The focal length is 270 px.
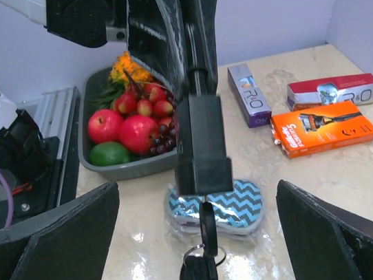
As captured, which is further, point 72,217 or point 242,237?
point 242,237

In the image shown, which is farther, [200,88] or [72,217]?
[200,88]

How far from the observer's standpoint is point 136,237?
1.455 ft

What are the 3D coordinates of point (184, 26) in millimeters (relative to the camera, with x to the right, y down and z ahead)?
(-1, -62, 153)

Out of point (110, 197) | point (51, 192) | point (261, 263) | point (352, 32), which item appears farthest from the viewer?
point (352, 32)

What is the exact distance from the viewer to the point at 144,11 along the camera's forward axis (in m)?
0.182

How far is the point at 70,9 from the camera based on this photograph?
26.9 cm

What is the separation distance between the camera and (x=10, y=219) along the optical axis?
0.483m

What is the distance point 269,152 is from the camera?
20.72 inches

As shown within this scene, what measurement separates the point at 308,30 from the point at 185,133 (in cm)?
78.3

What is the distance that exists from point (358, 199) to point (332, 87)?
25.8 cm

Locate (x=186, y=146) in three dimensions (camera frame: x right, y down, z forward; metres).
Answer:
(0.000, 0.004, 0.134)

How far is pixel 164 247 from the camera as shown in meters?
0.424

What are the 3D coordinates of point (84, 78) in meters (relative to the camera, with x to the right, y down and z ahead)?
(-0.279, -0.166, 0.760)

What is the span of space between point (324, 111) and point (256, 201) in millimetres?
281

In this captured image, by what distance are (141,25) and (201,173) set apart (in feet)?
0.375

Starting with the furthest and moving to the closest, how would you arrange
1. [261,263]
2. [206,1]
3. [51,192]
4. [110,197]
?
[51,192] → [261,263] → [206,1] → [110,197]

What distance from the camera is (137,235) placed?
0.445 m

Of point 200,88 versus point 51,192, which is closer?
point 200,88

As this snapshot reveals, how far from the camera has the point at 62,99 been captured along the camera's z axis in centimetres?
74.2

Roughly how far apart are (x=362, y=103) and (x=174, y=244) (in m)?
0.498

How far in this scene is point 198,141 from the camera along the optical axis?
5.12 inches
